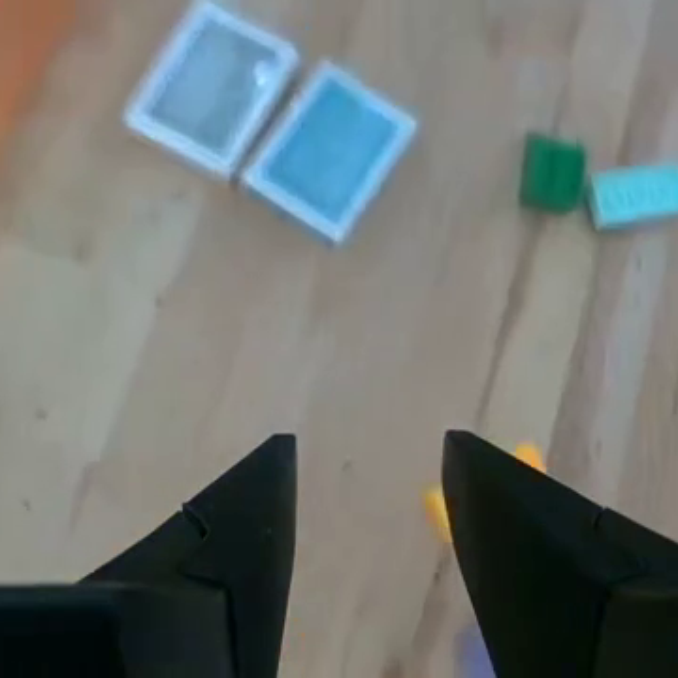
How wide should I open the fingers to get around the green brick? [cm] 4 cm.
